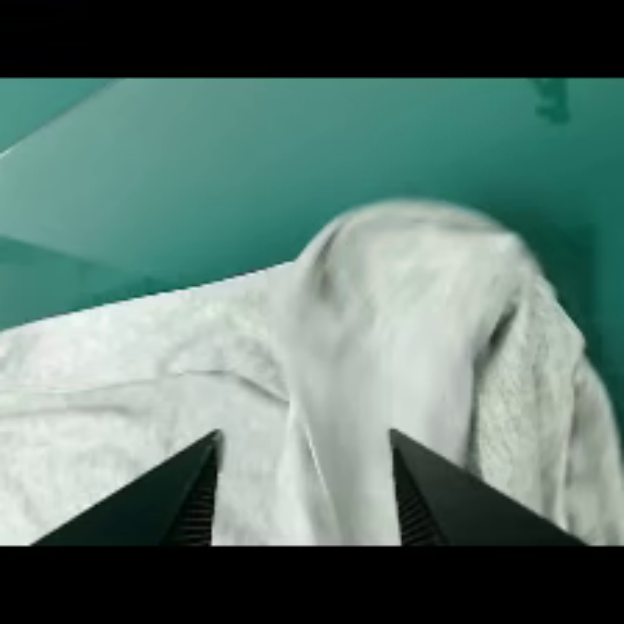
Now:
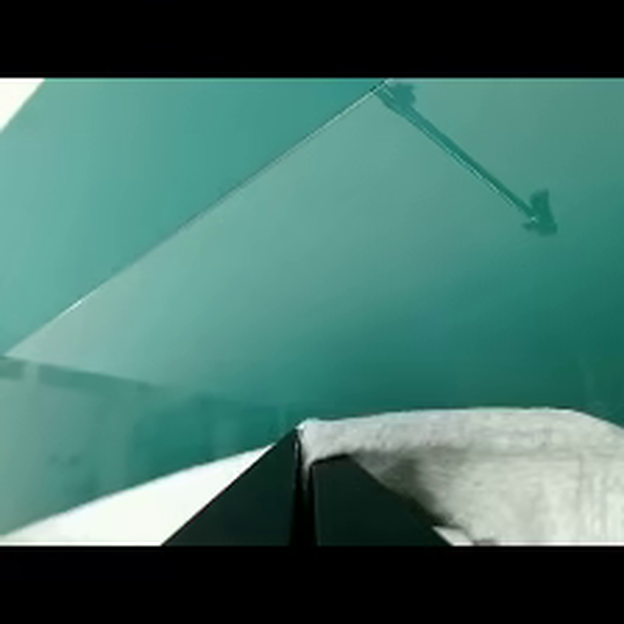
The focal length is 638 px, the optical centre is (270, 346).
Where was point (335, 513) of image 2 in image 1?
on the gripper
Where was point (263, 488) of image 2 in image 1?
on the gripper
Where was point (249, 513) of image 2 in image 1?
on the gripper
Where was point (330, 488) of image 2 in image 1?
on the gripper
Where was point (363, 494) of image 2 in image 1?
on the gripper
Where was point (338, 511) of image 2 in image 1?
on the gripper
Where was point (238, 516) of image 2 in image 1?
on the gripper
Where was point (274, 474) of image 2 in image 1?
on the gripper
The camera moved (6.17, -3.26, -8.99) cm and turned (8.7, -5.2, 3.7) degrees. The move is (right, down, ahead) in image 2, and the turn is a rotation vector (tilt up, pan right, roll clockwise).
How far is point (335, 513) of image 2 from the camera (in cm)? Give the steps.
Same point in image 1: it moves with the camera, so can't triangulate
Estimated depth ≈ 13.9 cm
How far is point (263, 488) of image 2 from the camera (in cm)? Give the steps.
Same point in image 1: it moves with the camera, so can't triangulate
Estimated depth ≈ 15.2 cm
